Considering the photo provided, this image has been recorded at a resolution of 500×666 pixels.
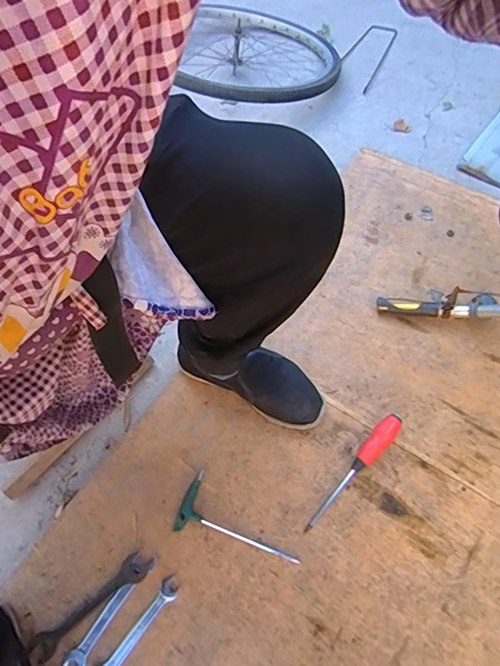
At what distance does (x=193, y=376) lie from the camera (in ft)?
2.43

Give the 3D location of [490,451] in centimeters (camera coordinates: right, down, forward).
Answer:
(37.8, 18.6, 68.0)

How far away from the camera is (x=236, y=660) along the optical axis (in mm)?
548

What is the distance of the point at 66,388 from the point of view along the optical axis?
48.6 centimetres

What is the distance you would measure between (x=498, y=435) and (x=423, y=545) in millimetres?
221

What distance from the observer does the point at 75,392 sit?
498 mm

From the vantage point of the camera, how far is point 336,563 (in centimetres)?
60.3

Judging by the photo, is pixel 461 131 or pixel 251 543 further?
pixel 461 131

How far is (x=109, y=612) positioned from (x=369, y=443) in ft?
1.41

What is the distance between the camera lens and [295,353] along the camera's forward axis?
76.7cm

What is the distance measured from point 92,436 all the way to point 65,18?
68.9 centimetres

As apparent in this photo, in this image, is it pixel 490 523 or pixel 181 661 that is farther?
pixel 490 523

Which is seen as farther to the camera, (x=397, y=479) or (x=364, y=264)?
(x=364, y=264)

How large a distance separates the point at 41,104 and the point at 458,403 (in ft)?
2.43

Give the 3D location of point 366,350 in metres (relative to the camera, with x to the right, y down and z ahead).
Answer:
(0.207, 0.030, 0.769)

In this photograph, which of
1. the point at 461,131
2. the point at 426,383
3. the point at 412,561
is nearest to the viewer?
the point at 412,561

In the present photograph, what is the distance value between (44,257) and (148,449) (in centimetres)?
55.8

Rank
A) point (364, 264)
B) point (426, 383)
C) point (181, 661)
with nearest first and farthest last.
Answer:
point (181, 661) < point (426, 383) < point (364, 264)

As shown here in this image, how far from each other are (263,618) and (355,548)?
0.509 feet

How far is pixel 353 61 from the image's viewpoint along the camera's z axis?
1251 millimetres

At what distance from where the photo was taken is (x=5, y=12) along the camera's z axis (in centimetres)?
11.1

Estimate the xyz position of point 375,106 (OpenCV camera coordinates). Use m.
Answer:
(0.331, -0.599, 1.140)

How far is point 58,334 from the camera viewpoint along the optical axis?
0.32 meters
